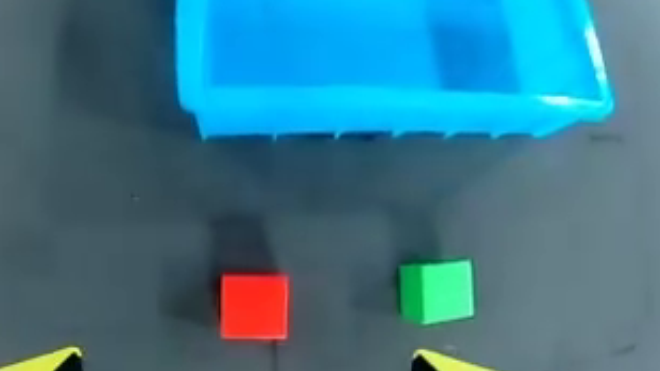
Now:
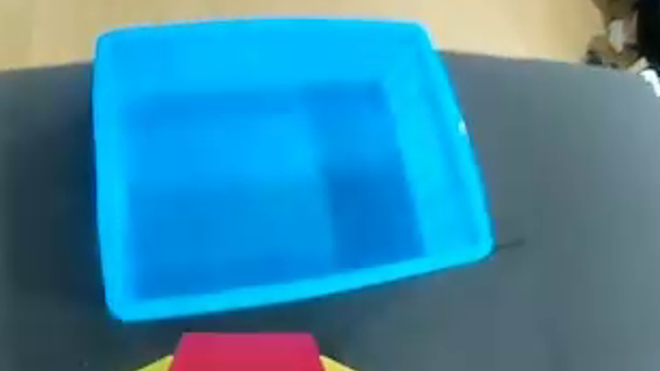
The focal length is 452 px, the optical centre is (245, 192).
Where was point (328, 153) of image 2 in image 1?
[429, 1]
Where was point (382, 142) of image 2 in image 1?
[484, 2]
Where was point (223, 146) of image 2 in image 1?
out of view
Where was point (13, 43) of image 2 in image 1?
out of view
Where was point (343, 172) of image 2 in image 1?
[445, 23]
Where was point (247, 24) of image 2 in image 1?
out of view
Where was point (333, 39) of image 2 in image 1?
out of view
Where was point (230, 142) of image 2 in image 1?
out of view
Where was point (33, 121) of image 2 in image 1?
out of view
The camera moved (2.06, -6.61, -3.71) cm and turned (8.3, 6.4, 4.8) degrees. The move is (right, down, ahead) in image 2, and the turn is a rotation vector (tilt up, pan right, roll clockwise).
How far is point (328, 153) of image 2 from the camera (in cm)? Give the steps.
Match in image 1: (429, 1)
Lens distortion: too large to triangulate
Estimated depth ≈ 32.6 cm
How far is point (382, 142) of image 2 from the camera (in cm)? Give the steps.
Match in image 1: (484, 2)
Lens distortion: too large to triangulate
Estimated depth ≈ 33.5 cm
